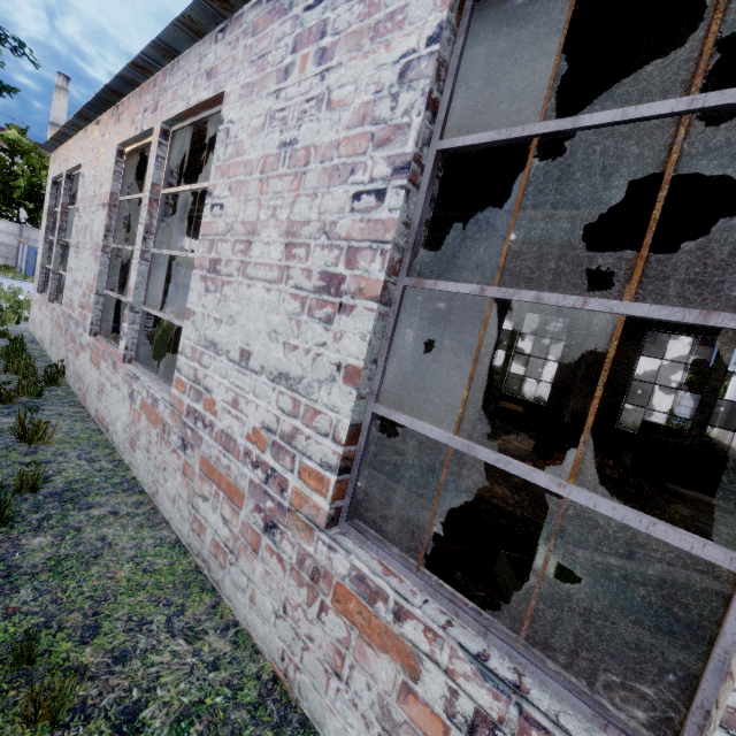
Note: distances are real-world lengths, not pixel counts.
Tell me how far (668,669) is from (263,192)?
14.4 feet

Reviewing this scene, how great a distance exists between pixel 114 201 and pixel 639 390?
2300 cm

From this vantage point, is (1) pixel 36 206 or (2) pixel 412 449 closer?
(2) pixel 412 449

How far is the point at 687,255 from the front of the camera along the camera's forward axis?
586 cm

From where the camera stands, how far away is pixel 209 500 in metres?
3.21

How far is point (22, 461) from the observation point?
4164 millimetres

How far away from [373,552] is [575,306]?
67.0 inches

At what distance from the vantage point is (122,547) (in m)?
3.24

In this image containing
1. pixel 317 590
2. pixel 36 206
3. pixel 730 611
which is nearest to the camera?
pixel 730 611

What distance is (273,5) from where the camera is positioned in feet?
10.2

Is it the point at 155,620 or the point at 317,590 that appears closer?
the point at 317,590

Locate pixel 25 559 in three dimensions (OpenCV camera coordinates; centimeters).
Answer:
(-269, 150, 289)

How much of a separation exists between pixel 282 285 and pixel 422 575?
2.10 meters

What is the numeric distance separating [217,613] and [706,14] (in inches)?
204

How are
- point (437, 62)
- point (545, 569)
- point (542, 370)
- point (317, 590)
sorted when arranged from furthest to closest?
point (542, 370) → point (545, 569) → point (317, 590) → point (437, 62)

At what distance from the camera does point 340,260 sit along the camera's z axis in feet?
7.68

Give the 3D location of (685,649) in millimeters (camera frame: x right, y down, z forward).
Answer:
(1981, 1752, 2293)

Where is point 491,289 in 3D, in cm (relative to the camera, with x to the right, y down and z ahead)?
(61, -39, 180)

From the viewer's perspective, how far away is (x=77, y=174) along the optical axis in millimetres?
8594

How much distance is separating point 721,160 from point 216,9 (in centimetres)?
495

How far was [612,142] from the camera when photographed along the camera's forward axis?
3.47m

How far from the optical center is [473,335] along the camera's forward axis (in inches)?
195
